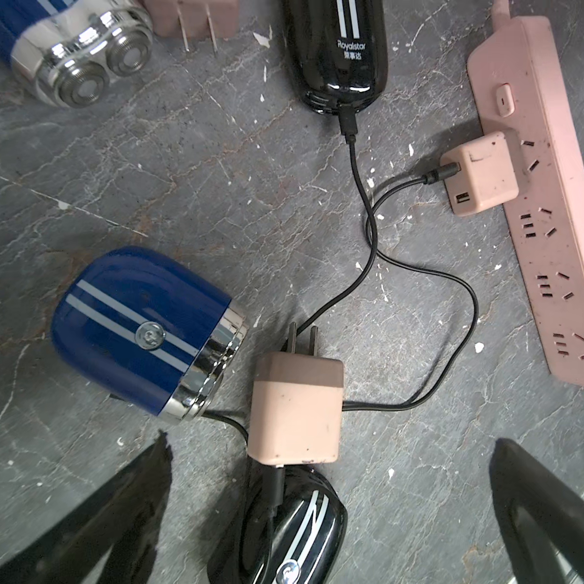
> How far are the pincers' tips from the tan plug adapter at column 298, row 394, in cm? Digits only.
5.6
> How far are the pincers' tips from the black shaver at column 337, row 39, in cm? Digits only.
17.4
> How far are the pincers' tips from the pink power strip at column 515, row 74, in cm? Digits only.
22.8
